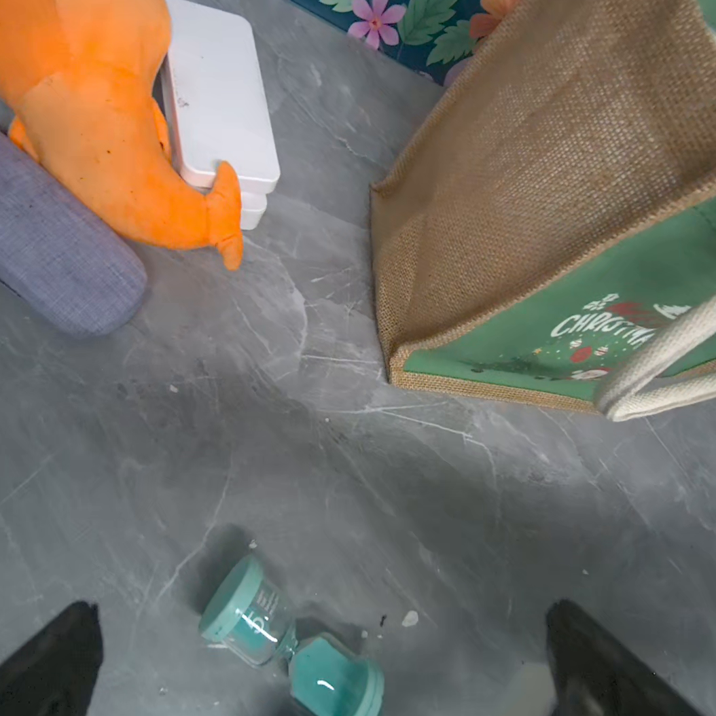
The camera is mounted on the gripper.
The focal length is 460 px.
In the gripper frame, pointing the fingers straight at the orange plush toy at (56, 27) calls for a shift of 14.8 cm left and 13.0 cm up.
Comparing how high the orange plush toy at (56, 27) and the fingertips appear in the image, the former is higher.
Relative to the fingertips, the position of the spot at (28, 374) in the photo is higher.
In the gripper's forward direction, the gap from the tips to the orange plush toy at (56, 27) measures 23.3 cm.
